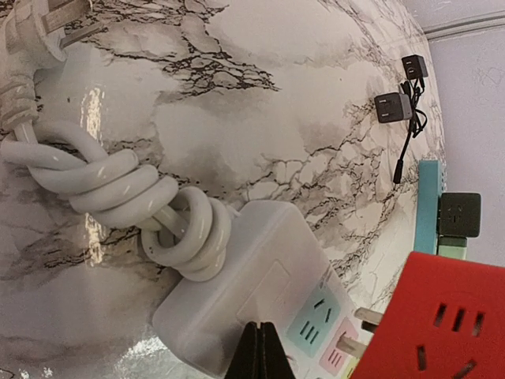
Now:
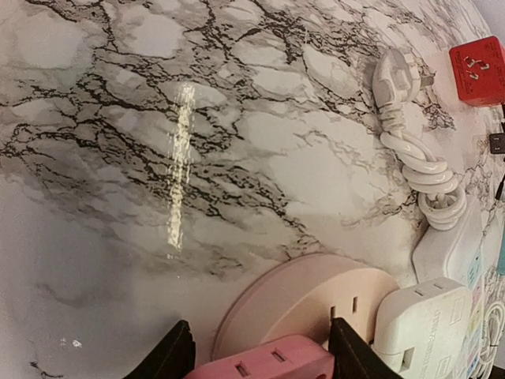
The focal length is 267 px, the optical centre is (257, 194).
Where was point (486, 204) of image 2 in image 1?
[374, 194]
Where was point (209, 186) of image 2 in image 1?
out of view
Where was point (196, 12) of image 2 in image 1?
out of view
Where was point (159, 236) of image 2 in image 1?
out of view
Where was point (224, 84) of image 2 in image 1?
out of view
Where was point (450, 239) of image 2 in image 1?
[199, 304]
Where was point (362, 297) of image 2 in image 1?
out of view
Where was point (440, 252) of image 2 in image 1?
[176, 329]
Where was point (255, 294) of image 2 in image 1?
out of view
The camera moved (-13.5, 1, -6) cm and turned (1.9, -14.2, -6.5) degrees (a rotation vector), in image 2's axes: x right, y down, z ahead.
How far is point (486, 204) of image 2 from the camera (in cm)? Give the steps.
In image 1: (374, 194)
Lens distortion: too large to triangulate
Depth ≈ 25.5 cm
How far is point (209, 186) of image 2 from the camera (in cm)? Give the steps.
In image 1: out of view, so can't triangulate
Depth ≈ 10.2 cm
